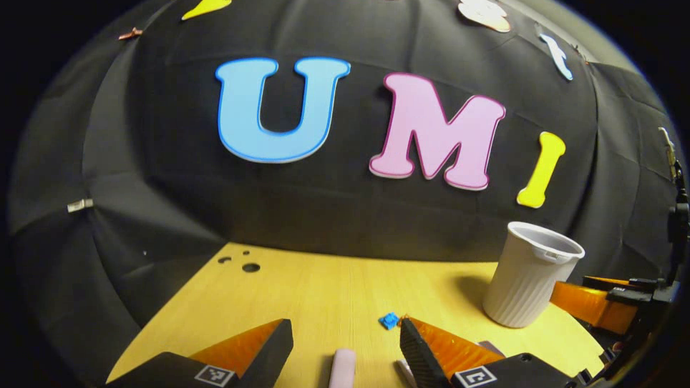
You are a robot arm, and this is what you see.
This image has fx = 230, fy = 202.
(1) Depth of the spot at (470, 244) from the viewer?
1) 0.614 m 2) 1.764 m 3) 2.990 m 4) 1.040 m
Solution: 1
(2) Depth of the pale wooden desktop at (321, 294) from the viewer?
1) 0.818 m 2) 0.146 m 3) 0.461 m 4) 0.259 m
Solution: 3
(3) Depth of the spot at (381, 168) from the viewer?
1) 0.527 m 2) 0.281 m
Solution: 1
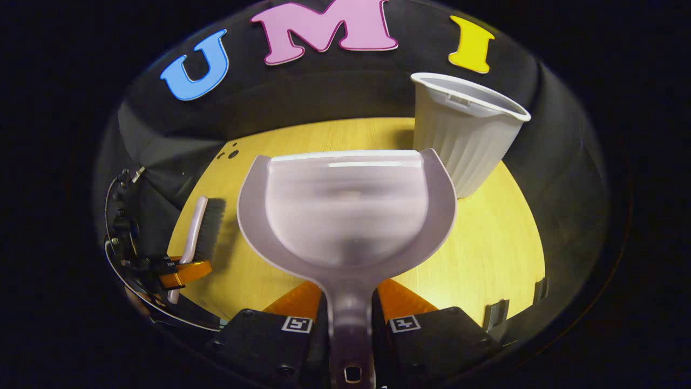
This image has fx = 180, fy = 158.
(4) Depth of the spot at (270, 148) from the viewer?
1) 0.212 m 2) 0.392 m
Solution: 2
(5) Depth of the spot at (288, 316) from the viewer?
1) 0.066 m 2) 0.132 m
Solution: 1
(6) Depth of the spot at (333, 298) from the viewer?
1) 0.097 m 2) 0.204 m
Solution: 1
